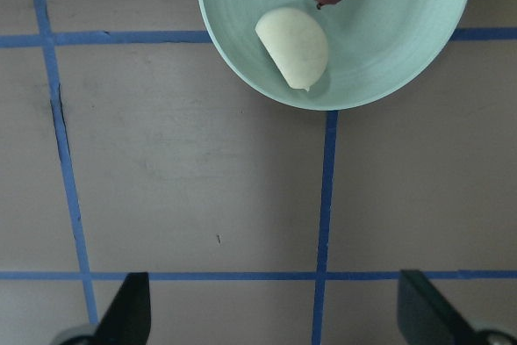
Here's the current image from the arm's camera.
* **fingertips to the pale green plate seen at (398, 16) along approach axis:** 6.9 inches
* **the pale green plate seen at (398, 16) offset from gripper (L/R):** Right by 4.4 inches
